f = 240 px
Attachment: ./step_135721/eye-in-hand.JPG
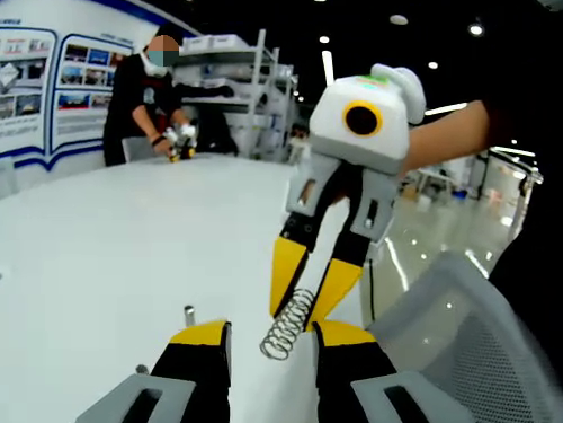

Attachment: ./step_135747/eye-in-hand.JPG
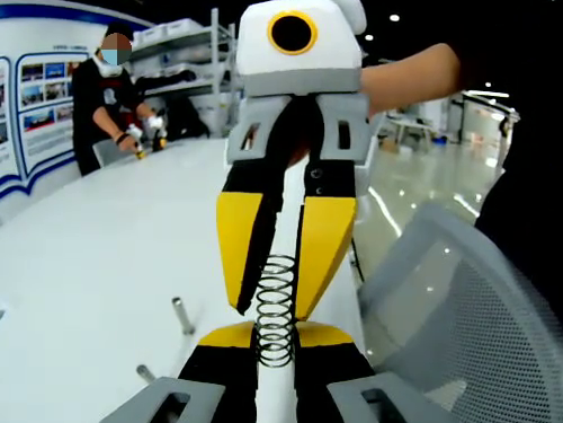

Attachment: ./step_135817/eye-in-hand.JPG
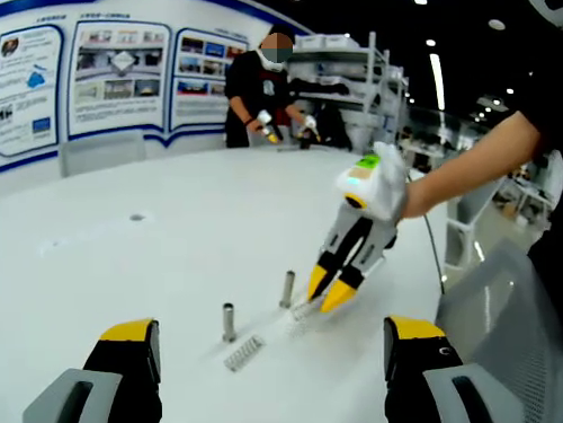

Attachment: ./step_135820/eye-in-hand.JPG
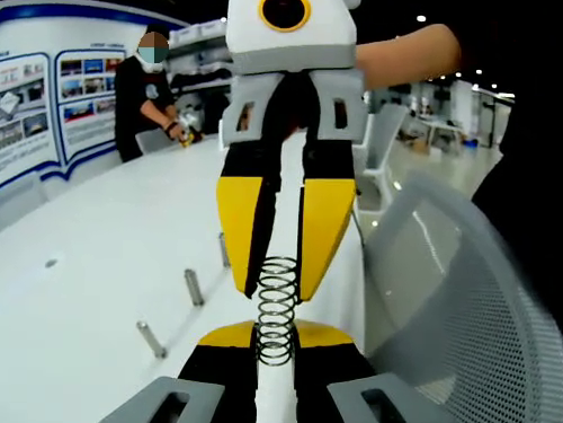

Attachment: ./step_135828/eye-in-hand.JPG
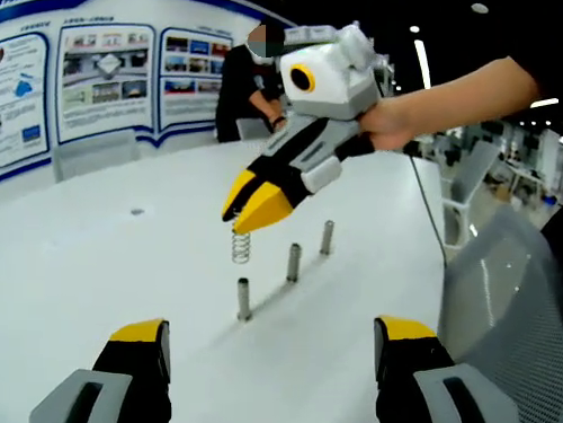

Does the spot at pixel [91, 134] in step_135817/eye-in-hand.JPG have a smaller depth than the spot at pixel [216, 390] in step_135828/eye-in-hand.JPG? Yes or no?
no
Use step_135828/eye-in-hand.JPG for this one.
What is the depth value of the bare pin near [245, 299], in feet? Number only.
0.8
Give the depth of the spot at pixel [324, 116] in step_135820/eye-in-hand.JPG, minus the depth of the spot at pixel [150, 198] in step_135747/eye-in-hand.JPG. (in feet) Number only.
-1.7
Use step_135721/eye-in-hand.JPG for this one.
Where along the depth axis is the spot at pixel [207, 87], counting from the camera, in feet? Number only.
7.3
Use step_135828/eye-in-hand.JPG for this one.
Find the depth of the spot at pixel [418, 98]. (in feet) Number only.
0.7
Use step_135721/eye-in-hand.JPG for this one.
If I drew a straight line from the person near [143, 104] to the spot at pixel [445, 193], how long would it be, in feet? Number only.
19.8
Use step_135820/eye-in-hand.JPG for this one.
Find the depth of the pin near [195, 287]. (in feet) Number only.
0.9
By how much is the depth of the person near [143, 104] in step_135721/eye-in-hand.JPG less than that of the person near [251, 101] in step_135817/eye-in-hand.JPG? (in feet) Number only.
1.0
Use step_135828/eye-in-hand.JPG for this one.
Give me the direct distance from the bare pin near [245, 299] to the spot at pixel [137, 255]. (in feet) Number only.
0.7
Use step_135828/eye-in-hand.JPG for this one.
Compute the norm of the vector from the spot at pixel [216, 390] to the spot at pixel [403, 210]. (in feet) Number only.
1.9
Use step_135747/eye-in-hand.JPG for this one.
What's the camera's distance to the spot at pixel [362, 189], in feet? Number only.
0.4
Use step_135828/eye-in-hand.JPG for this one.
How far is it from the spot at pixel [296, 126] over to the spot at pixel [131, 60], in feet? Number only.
7.5
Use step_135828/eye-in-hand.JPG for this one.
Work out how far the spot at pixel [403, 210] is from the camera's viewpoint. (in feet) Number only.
1.9
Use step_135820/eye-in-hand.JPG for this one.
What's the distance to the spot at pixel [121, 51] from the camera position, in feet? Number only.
5.8
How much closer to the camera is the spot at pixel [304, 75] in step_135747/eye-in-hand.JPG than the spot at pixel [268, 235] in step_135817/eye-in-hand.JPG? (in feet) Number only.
1.2
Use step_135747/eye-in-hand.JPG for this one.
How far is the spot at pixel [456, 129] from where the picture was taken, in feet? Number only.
15.8
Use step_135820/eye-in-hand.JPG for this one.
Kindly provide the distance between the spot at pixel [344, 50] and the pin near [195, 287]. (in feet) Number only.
0.9
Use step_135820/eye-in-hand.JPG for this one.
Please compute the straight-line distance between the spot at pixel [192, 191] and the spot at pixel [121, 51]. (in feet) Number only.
8.4
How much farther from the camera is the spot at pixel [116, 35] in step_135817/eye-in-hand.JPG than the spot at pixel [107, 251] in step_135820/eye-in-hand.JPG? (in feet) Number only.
2.9
